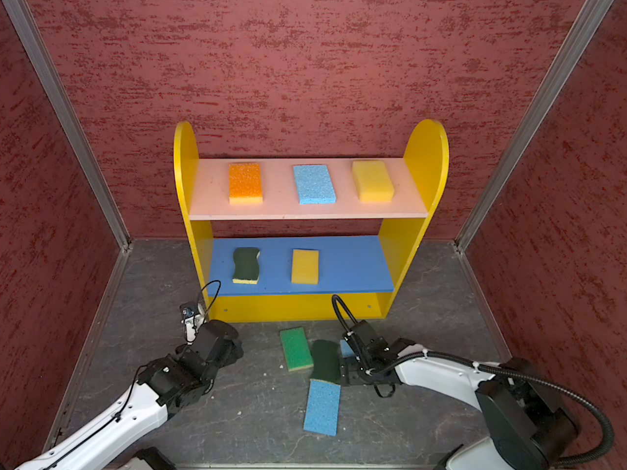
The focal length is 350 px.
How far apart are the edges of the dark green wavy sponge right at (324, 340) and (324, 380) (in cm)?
11.2
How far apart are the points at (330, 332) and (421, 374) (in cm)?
42.4
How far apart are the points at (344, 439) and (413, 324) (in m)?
0.396
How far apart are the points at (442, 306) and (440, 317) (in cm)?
4.7
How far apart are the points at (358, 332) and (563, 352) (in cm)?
51.6
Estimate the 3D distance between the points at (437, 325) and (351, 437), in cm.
42.2
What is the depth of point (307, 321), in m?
1.029
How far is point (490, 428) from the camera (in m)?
0.483
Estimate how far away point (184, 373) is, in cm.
55.9
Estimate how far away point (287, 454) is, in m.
0.813
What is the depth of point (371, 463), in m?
0.802
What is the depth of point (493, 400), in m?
0.455
